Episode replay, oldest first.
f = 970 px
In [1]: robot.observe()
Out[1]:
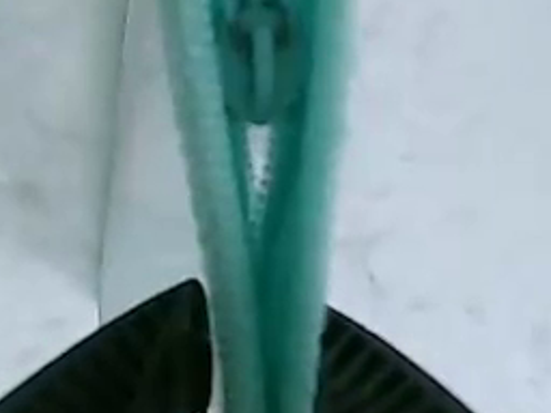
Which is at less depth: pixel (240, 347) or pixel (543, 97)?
Pixel (240, 347).

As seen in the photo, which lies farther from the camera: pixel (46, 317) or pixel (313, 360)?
Pixel (46, 317).

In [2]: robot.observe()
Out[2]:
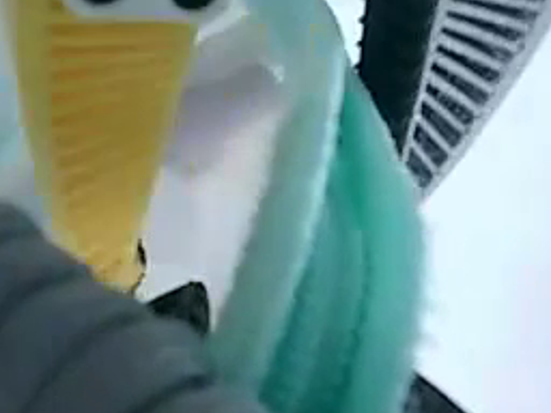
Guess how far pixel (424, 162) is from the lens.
159 mm.

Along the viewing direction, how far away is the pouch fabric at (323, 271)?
109 mm.

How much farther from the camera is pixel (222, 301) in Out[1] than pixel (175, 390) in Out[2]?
42 mm.

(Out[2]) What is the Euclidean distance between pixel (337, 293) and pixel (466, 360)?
368 mm.

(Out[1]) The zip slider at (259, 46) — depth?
125 mm.

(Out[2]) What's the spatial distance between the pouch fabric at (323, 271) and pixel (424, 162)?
55 mm.

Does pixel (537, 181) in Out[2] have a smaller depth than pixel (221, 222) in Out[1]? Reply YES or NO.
NO.

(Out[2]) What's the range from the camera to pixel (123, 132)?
126 mm.

